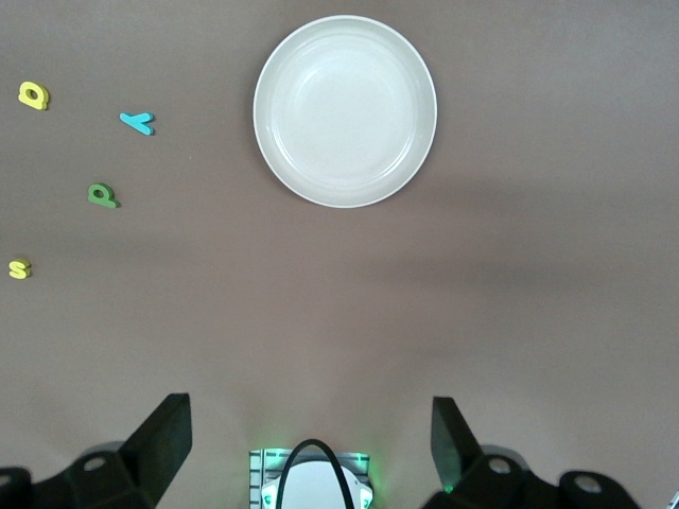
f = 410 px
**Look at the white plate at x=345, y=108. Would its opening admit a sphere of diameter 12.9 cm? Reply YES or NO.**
YES

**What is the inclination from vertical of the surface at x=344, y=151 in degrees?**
89°

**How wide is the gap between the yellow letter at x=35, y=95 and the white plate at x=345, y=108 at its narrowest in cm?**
22.4 cm

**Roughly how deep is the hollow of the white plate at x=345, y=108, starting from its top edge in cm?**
2.0 cm

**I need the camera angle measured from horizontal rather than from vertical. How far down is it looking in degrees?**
67°

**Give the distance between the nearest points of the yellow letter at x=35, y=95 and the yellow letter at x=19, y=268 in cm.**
19.5 cm

